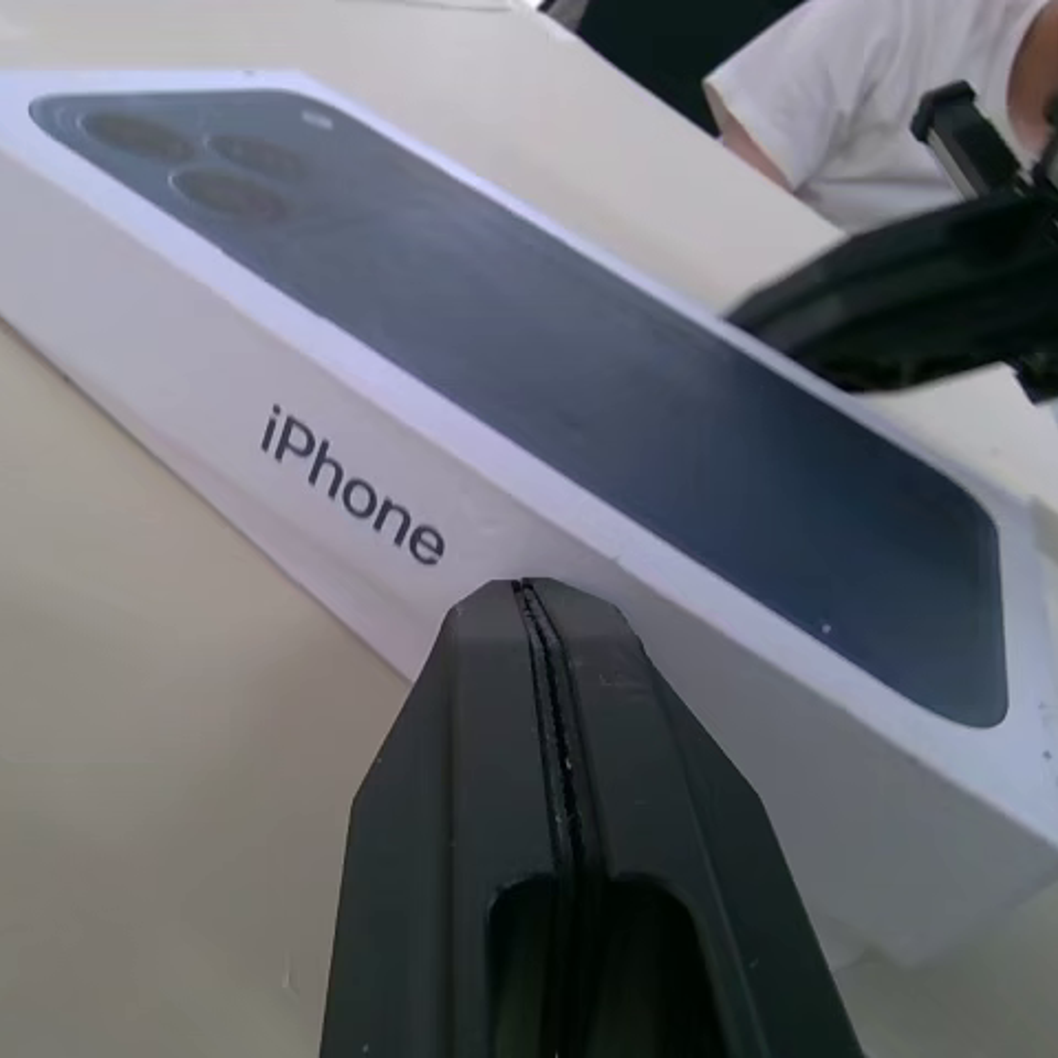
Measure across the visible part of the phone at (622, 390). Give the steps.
Physical size ≈ 16.9 cm
Opposite edges: (161, 92), (1003, 637)
Apparent size = sqrt((1003 - 161)^2 + (637 - 92)^2) = 1003 px
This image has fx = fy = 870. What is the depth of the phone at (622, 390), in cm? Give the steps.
Distance = focal length * physical size / apparent size = 870 * 16.9 / 1003 = 14.7 cm
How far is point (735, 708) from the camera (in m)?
0.095
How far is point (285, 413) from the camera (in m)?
0.109
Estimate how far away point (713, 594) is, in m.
0.097
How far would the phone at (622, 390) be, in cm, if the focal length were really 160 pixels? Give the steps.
Distance = focal length * physical size / apparent size = 160 * 16.9 / 1003 = 2.7 cm
